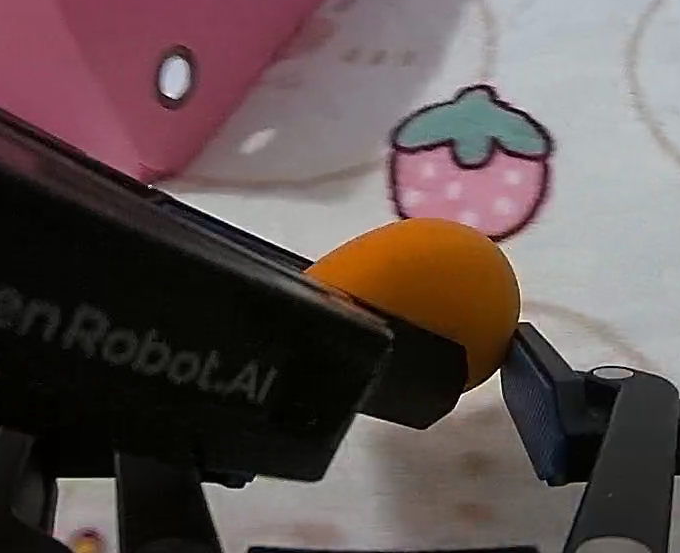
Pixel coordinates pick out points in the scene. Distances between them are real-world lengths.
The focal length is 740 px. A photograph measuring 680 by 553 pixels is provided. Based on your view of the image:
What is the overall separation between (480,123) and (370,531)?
0.527 feet

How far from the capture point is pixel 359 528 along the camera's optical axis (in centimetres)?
18.3

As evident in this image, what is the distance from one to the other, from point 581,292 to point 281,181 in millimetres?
122

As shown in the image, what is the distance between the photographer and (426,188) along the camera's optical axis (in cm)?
26.2

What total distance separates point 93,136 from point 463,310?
0.201 m

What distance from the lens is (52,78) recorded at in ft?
0.868

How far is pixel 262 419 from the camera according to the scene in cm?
7.1

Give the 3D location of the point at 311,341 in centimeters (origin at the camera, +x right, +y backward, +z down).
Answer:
(-0.3, -7.1, 0.6)

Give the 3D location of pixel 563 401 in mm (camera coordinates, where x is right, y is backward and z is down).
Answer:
(33, -106, 19)

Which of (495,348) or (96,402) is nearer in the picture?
(96,402)

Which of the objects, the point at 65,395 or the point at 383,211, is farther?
the point at 383,211

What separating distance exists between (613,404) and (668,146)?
18.1 centimetres

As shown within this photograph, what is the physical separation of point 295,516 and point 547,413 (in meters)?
0.099

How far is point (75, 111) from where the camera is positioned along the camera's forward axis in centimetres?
27.6

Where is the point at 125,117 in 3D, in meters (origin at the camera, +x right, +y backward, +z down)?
(-0.081, -0.267, -0.058)

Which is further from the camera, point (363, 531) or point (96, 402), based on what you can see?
point (363, 531)

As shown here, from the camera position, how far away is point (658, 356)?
7.75 inches

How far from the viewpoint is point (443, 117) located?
282mm

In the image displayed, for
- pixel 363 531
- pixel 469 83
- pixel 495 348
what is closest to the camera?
pixel 495 348

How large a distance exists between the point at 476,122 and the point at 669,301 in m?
0.107

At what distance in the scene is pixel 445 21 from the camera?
32.2 cm

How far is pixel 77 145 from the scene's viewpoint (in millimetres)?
298

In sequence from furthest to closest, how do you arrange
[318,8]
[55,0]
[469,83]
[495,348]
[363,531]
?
[318,8]
[469,83]
[55,0]
[363,531]
[495,348]
